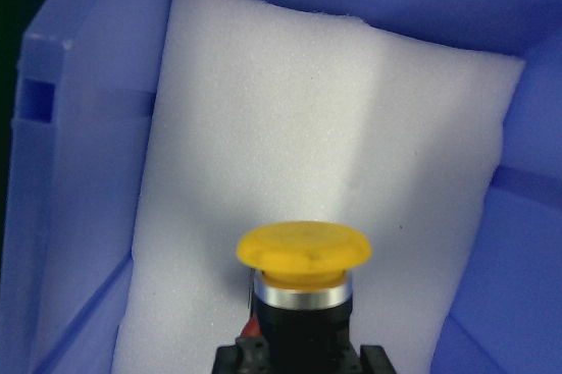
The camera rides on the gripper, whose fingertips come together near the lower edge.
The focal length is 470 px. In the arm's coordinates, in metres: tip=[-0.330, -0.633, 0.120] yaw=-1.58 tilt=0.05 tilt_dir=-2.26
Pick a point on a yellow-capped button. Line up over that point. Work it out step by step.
Yellow-capped button: pixel (306, 256)
Going straight down, the gripper lands at: (299, 373)
Offset right in the image: about 0.003 m
Offset up in the image: about 0.041 m
Image right, in the arm's axes = (cos(yaw), sin(yaw)) = (cos(-1.58), sin(-1.58)) = (-0.009, -1.000)
Image up, in the arm's axes = (-sin(yaw), cos(yaw)) = (1.000, -0.009)
Move = offset right * image right + offset up * image up = 0.003 * (-0.009, -1.000) + 0.041 * (1.000, -0.009) = (0.041, -0.003) m
Target = tip + move = (-0.330, -0.633) + (0.041, -0.003) = (-0.289, -0.636) m
Length of the move = sqrt(0.041^2 + (-0.003)^2) = 0.041 m
Lined up to begin with (within 0.02 m)? 0.041 >= 0.02, so no
